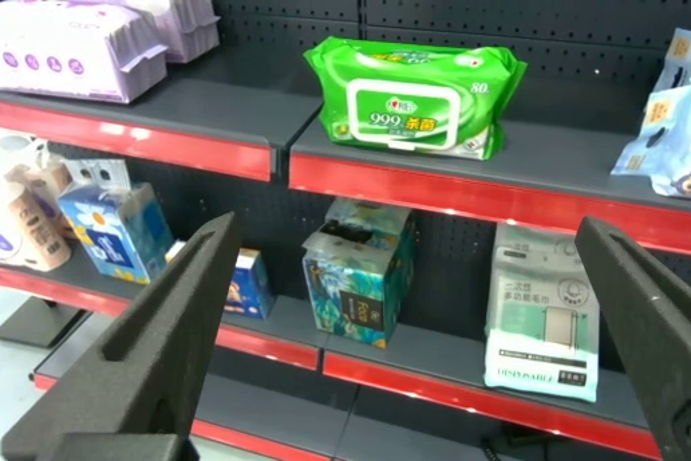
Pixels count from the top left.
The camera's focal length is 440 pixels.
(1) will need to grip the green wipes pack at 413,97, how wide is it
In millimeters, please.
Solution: 108 millimeters
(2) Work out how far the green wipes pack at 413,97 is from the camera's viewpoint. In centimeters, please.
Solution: 43.2 centimeters
